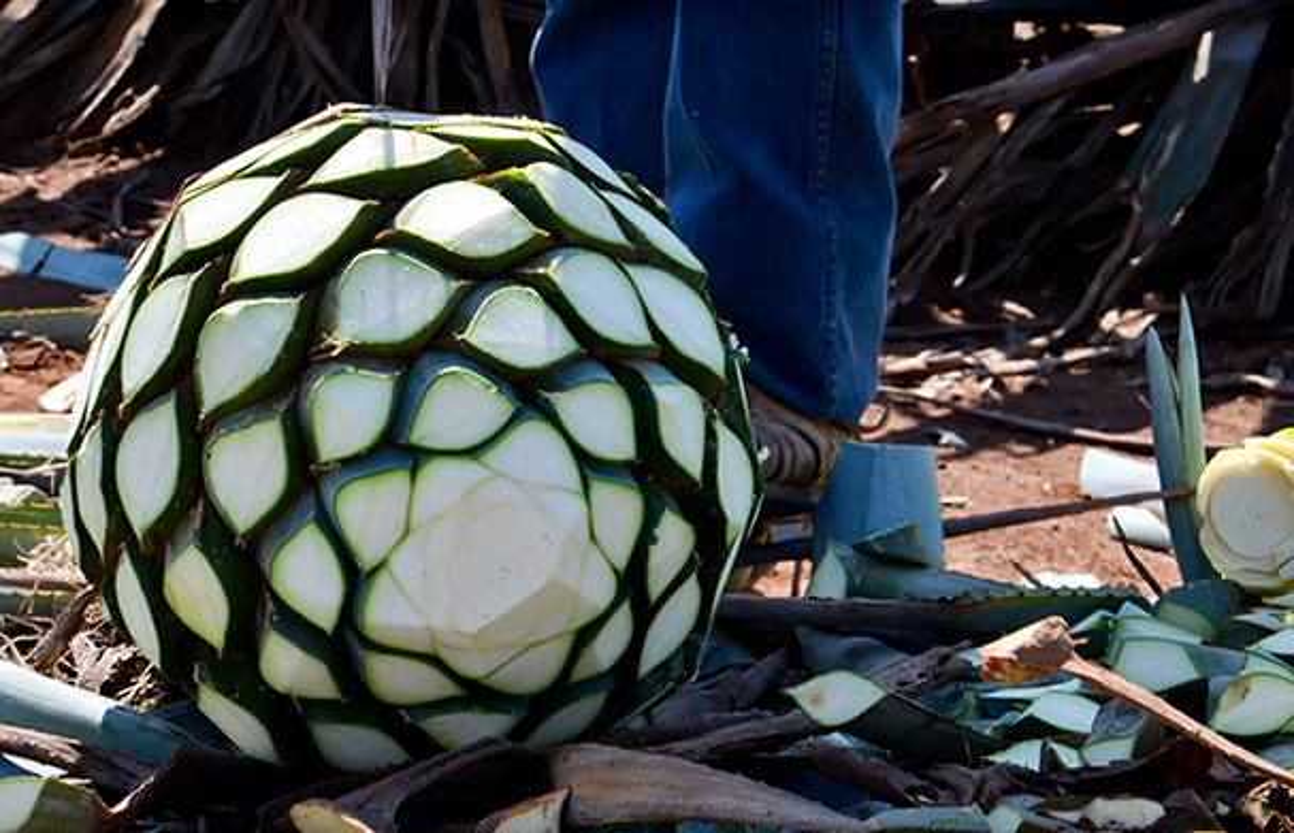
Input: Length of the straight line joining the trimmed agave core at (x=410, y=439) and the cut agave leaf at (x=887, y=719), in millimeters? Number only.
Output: 375
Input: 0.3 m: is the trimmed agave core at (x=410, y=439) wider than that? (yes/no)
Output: yes
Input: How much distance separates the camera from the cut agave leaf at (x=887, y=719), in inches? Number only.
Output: 47.1
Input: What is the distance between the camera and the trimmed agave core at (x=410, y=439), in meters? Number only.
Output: 1.116
